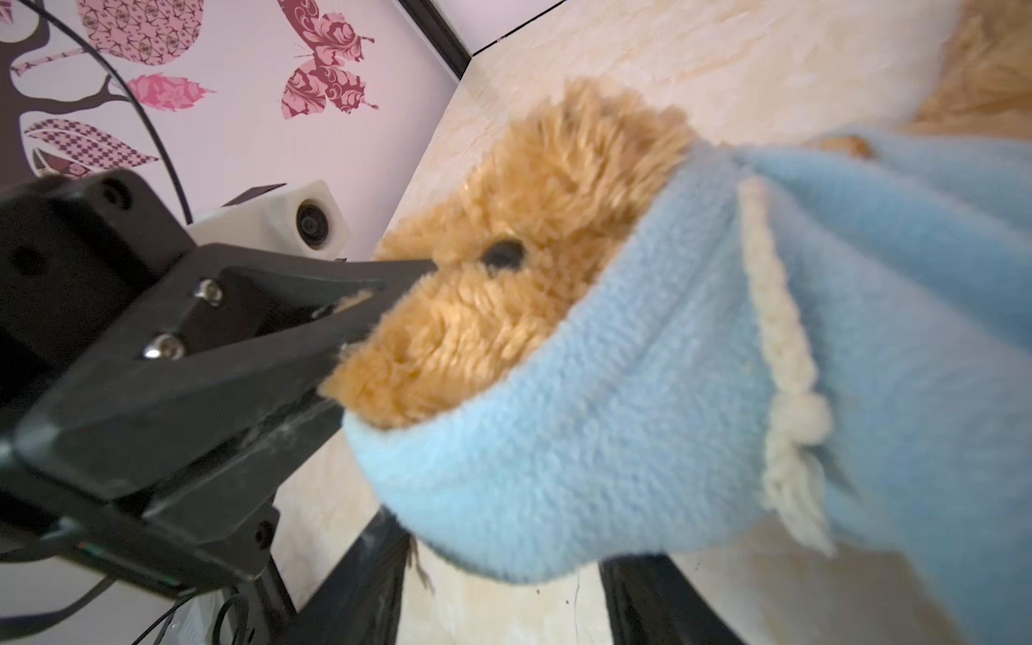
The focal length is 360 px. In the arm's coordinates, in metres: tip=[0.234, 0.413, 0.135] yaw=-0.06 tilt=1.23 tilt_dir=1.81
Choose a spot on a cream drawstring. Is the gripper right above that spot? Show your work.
Cream drawstring: at (779, 314)
Spot straight below the gripper: (660, 550)
Offset right in the picture ≈ 0.072 m
Offset up in the picture ≈ 0.014 m
Picture right, in the arm's axes = (cos(yaw), sin(yaw)) = (cos(-0.06), sin(-0.06)) = (0.998, -0.060)
Picture up, in the arm's axes = (-sin(yaw), cos(yaw)) = (0.060, 0.998)
Move = offset right × picture right + offset up × picture up = 0.072 × (0.998, -0.060) + 0.014 × (0.060, 0.998) = (0.073, 0.010) m
New position = tip + move = (0.234, 0.413) + (0.073, 0.010) = (0.307, 0.423) m
Length of the move = √(0.073² + 0.010²) = 0.074 m
Lined up (within 0.02 m)? 0.074 ≥ 0.02, so no
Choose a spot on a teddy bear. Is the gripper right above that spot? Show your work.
Teddy bear: at (700, 337)
Spot straight below the gripper: (660, 550)
Offset right in the picture ≈ 0.062 m
Offset up in the picture ≈ 0.013 m
Picture right, in the arm's axes = (cos(yaw), sin(yaw)) = (cos(-0.06), sin(-0.06)) = (0.998, -0.060)
Picture up, in the arm's axes = (-sin(yaw), cos(yaw)) = (0.060, 0.998)
Move = offset right × picture right + offset up × picture up = 0.062 × (0.998, -0.060) + 0.013 × (0.060, 0.998) = (0.063, 0.009) m
New position = tip + move = (0.234, 0.413) + (0.063, 0.009) = (0.297, 0.422) m
Length of the move = √(0.063² + 0.009²) = 0.064 m
Lined up (within 0.02 m)? 0.064 ≥ 0.02, so no
